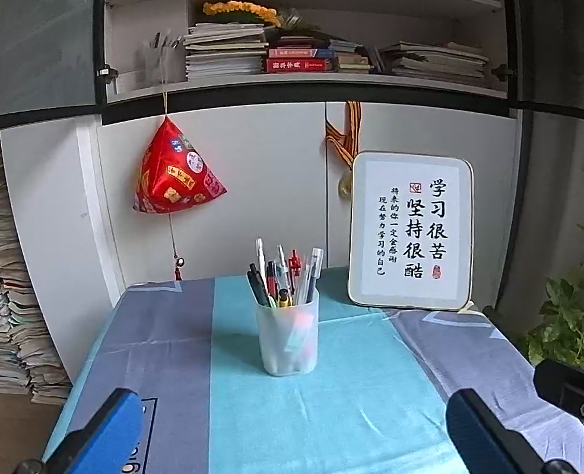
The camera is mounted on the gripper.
- farthest of pixel column 235, row 285 and pixel column 271, row 204: pixel column 271, row 204
- pixel column 61, row 203 range from camera (centimetres): 70.7
- dist pixel column 274, row 419 to pixel column 254, row 454 (centimetres): 4.8
